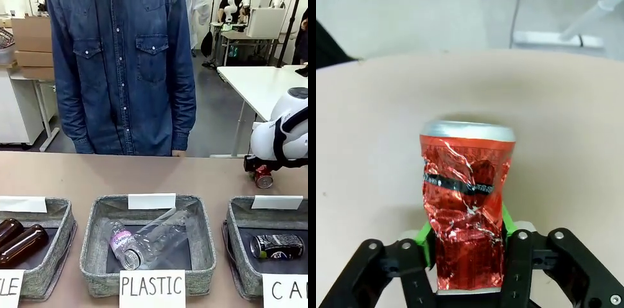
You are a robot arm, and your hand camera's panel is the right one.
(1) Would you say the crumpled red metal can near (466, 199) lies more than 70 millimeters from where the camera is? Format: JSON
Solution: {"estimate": true}
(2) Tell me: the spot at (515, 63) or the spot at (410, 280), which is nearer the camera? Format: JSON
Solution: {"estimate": "spot at (410, 280)"}
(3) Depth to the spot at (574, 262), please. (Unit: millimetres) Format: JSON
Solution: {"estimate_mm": 88}
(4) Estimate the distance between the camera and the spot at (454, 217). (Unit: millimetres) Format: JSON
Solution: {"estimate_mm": 110}
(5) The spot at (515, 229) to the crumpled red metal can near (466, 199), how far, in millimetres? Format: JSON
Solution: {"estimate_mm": 32}
